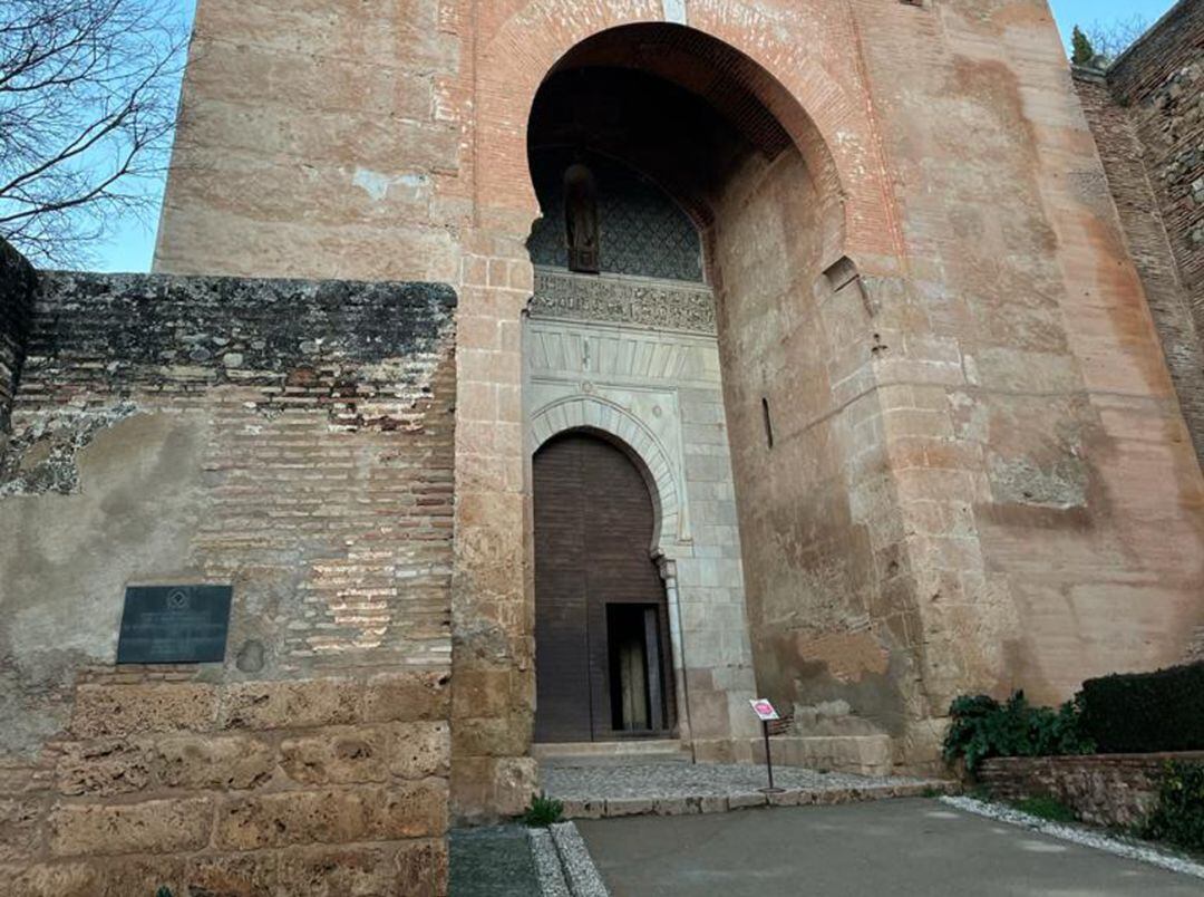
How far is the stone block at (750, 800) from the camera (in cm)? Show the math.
Edge pixels: (727, 802), (767, 798)
Actual span: about 29.4 cm
Span in pixels = sqrt((767 - 727)^2 + (802 - 798)^2) = 40 px
Focal length: about 820 px
Depth = focal length * actual span / span in pixels = 820 * 29.4 / 40 = 602.7 cm
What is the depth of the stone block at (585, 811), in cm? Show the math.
Edge pixels: (563, 810), (607, 809)
Actual span: about 30.7 cm
Span in pixels = sqrt((607 - 563)^2 + (810 - 809)^2) = 44 px
Depth = focal length * actual span / span in pixels = 820 * 30.7 / 44 = 572.1 cm
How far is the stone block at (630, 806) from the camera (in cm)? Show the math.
Edge pixels: (605, 809), (655, 805)
Actual span: about 35.1 cm
Span in pixels = sqrt((655 - 605)^2 + (809 - 805)^2) = 50 px
Depth = focal length * actual span / span in pixels = 820 * 35.1 / 50 = 575.6 cm
